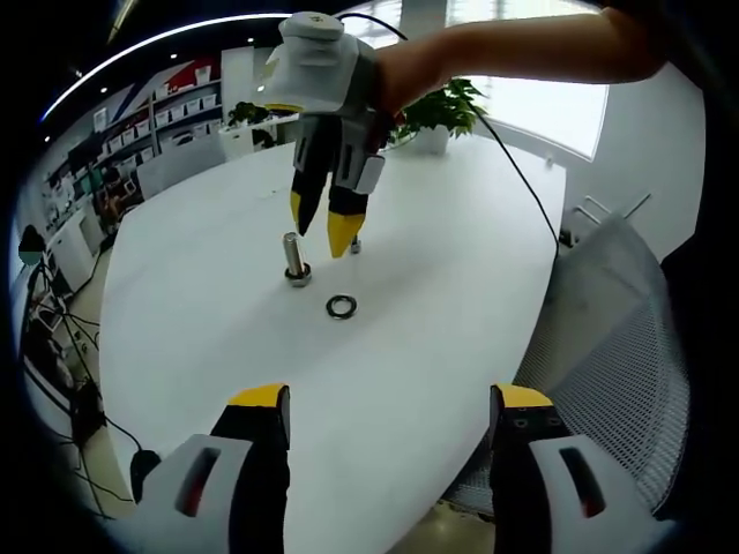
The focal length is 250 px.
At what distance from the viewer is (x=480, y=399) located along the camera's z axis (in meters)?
0.194

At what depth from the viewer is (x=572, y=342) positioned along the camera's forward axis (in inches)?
8.89

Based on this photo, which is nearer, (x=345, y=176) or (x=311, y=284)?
(x=345, y=176)

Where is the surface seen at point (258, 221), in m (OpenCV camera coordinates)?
(-0.234, -0.118, 0.411)

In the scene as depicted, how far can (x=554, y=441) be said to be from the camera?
53 mm

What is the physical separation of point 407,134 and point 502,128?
1.834 meters

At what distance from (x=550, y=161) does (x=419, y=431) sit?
186.6 cm

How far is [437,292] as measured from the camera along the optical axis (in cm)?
29.5

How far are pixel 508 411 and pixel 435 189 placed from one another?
0.562m

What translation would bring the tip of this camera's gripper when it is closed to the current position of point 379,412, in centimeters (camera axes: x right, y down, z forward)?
(-0.6, 5.0, 7.0)

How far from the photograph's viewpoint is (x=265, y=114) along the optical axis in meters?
2.396

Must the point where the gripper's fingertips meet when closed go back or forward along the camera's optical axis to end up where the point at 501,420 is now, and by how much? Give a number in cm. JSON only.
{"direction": "back", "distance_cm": 3.8}

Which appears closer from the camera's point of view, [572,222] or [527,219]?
[527,219]

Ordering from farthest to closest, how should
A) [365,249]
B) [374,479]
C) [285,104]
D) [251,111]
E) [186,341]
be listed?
[251,111], [365,249], [186,341], [374,479], [285,104]

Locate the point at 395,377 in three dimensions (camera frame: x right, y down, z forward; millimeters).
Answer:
(12, 86, 210)

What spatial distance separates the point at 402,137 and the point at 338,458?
0.990 m

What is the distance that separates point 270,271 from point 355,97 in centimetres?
24.7

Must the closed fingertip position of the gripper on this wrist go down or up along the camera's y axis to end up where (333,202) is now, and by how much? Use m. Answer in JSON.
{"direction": "up", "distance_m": 0.124}

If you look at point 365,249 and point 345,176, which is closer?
point 345,176

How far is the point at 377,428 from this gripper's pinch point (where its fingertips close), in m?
0.085

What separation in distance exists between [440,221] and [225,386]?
418mm

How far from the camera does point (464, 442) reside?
0.165 m

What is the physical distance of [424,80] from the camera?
0.136 m

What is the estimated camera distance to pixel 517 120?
1.765 metres

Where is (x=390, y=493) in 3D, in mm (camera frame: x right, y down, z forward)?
(7, 158, 133)

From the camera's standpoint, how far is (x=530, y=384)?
206 mm

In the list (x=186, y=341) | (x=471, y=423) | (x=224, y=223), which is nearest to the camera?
(x=471, y=423)
